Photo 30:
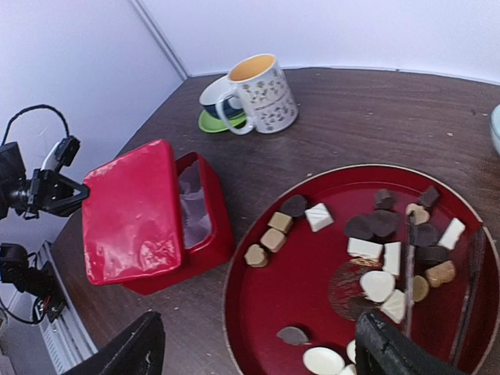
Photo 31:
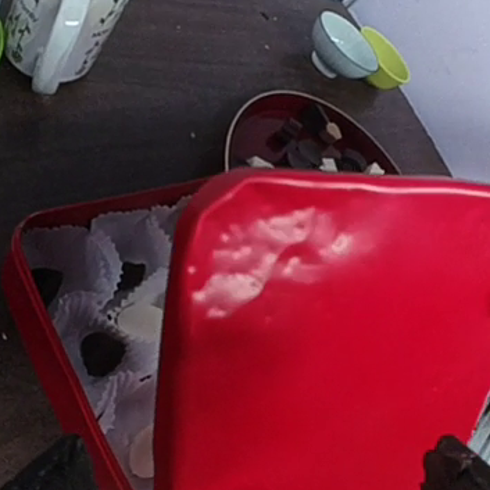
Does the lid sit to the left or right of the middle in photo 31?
Right.

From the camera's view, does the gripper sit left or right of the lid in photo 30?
Right.

